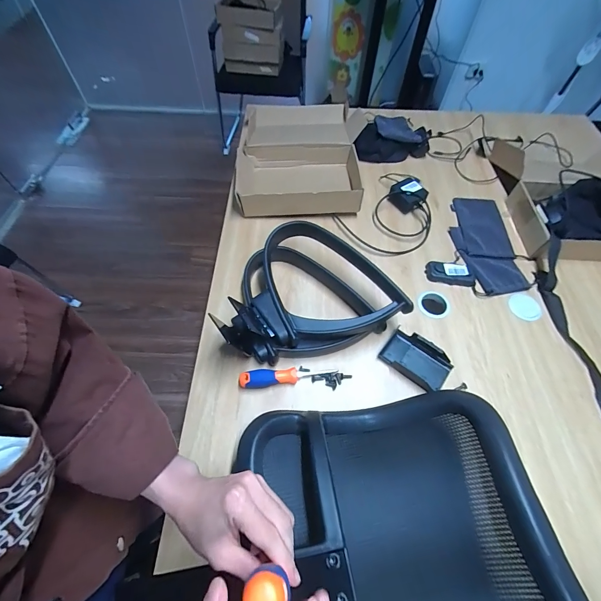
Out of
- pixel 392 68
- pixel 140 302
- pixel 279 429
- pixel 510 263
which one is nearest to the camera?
pixel 279 429

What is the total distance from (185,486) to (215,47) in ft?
7.903

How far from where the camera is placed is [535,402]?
589mm

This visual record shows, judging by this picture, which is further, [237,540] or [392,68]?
[392,68]

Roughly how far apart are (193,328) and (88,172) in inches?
62.88

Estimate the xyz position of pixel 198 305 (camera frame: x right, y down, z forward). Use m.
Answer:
(-0.522, 0.026, 1.599)

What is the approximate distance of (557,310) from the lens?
69.1 cm

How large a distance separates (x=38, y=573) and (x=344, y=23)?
110.20 inches

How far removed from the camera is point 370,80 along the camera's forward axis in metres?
2.362

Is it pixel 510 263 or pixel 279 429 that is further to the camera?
pixel 510 263

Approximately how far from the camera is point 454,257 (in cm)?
77.3

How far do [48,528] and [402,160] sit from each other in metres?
1.091

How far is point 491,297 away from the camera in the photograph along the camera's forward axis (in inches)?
28.19

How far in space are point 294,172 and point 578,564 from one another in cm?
102.2

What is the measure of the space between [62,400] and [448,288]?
28.60 inches

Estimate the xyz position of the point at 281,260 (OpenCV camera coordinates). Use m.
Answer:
(-0.044, -0.096, 0.749)

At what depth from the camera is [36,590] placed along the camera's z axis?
11.31 inches

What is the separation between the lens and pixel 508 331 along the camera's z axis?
671mm

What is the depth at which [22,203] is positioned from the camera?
6.847 ft

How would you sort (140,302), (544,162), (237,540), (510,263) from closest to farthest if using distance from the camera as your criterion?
(237,540) < (510,263) < (544,162) < (140,302)

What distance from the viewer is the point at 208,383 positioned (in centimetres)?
61.4

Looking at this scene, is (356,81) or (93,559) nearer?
(93,559)

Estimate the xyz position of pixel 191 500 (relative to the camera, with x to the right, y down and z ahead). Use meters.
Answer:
(-0.105, 0.194, 0.303)
